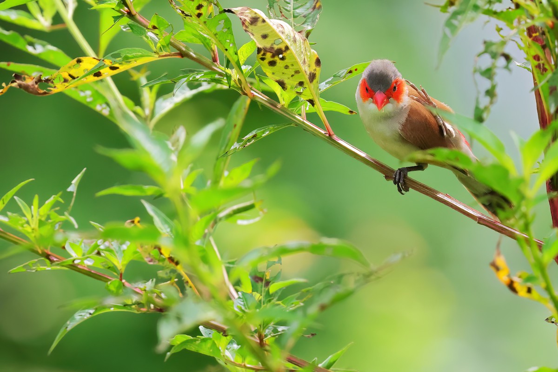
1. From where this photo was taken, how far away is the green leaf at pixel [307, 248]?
308 mm.
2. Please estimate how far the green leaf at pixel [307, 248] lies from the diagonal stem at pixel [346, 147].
109 mm.
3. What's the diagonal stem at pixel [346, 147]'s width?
5 mm.
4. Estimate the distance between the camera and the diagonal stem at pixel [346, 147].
406 mm.
